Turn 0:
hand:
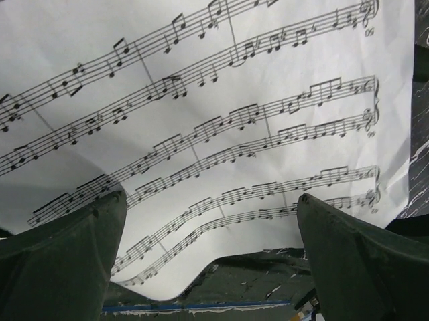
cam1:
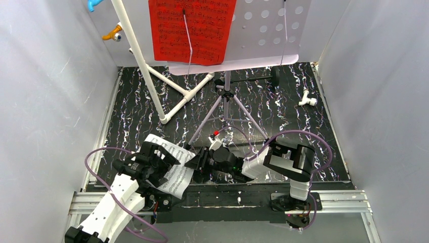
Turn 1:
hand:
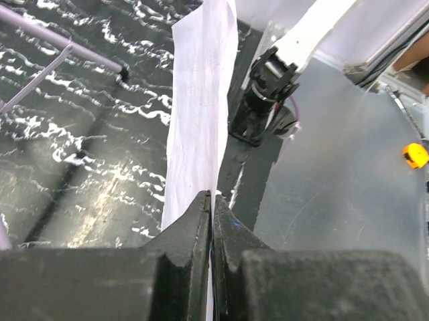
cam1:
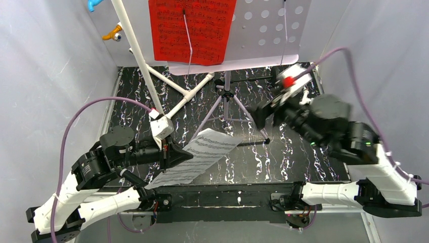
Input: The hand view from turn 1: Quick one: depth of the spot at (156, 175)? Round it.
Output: 0.51 m
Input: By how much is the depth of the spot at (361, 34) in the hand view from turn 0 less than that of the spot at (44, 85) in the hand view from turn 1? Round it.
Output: 0.38 m
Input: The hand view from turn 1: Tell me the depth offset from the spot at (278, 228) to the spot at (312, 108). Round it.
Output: 0.16 m
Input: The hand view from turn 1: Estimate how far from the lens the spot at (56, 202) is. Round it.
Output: 0.44 m
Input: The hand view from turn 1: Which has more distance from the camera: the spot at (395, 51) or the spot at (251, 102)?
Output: the spot at (395, 51)
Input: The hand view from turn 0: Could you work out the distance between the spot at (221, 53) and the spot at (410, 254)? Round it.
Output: 0.10 m
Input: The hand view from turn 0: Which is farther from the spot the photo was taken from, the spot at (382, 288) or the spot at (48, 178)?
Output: the spot at (48, 178)
